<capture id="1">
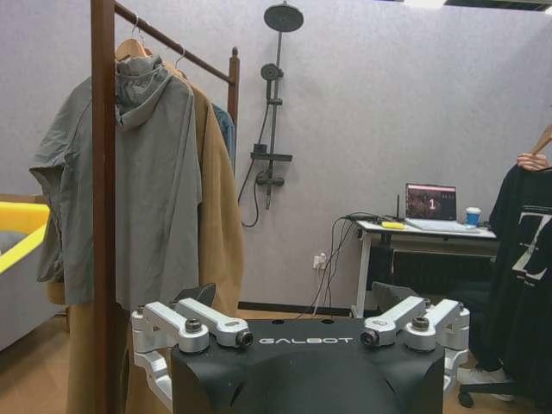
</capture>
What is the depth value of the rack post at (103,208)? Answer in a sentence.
Looking through the camera, the rack post at (103,208) is about 0.82 metres away.

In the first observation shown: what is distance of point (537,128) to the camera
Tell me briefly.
The depth of point (537,128) is 2.29 metres.

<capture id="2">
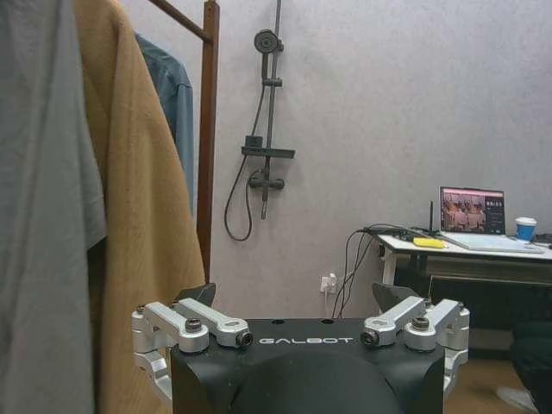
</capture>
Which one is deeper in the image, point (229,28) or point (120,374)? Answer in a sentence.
Comparing how far point (120,374) and point (229,28) are from the camera, the farther is point (229,28).

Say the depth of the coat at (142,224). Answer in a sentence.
Looking through the camera, the coat at (142,224) is about 0.42 metres away.

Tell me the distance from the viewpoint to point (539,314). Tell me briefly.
Point (539,314) sits 1.45 metres from the camera.

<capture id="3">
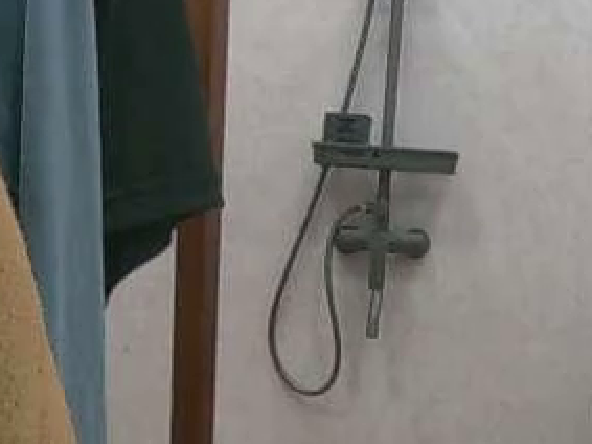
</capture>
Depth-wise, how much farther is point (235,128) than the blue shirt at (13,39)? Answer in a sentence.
The range offset of point (235,128) beyond the blue shirt at (13,39) is 1.32 metres.

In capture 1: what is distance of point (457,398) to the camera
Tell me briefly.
The camera sees point (457,398) at a depth of 1.62 metres.

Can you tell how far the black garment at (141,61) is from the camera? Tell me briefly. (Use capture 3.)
The depth at the black garment at (141,61) is 0.50 metres.

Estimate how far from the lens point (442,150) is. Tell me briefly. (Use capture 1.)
Judging by eye, point (442,150) is 2.33 metres from the camera.

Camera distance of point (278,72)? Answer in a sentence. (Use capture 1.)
Seen from the camera, point (278,72) lies at a depth of 2.08 metres.

